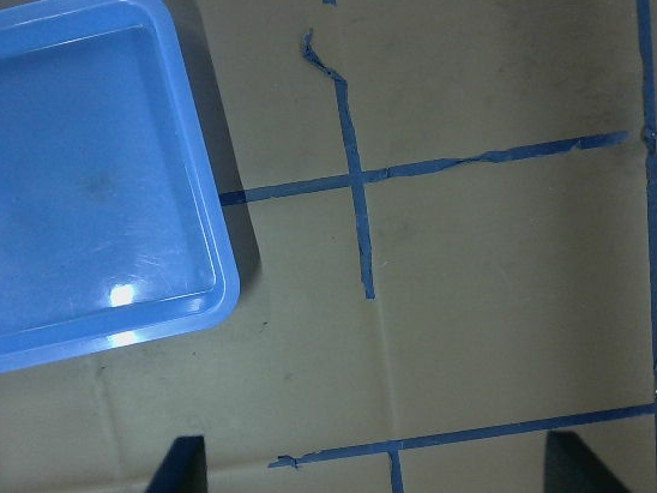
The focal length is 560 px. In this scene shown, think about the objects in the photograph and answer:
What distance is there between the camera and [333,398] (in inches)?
19.20

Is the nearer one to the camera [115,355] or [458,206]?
[458,206]

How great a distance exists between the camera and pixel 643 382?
1.585 feet

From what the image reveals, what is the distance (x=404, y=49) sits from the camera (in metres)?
0.430

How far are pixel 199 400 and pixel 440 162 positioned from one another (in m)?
0.289

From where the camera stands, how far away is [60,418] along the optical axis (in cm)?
49.5

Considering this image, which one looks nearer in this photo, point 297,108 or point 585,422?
point 297,108

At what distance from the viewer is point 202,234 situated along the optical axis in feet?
1.498

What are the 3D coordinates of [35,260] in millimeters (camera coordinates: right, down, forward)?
(-244, 12, 465)

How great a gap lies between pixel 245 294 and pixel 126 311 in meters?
0.102

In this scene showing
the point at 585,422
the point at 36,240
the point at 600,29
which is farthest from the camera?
the point at 585,422

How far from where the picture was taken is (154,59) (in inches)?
16.95

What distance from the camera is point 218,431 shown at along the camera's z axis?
1.624 feet

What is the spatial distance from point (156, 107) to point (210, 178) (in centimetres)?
7.6

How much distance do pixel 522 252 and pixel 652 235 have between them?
0.108 m

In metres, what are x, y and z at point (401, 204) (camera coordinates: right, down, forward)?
(0.059, -0.034, 0.453)

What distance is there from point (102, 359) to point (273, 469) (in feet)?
0.590

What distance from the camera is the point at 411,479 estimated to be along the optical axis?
1.649 feet

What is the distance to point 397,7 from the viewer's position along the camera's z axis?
16.67 inches

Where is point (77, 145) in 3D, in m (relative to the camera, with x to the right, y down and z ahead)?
(-0.201, -0.081, 0.446)

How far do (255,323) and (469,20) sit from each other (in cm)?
29.6

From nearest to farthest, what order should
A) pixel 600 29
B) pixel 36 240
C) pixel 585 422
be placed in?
pixel 600 29 < pixel 36 240 < pixel 585 422

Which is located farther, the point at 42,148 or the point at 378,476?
the point at 378,476
